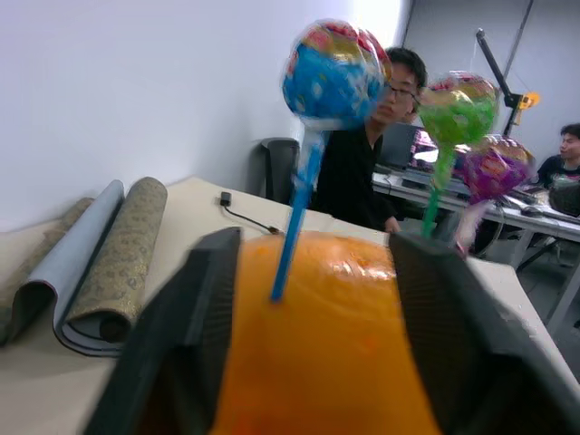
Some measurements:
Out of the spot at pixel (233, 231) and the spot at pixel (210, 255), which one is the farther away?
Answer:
the spot at pixel (233, 231)
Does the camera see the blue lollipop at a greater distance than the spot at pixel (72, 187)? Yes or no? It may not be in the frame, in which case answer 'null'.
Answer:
no
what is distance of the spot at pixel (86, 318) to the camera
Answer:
35.1 cm
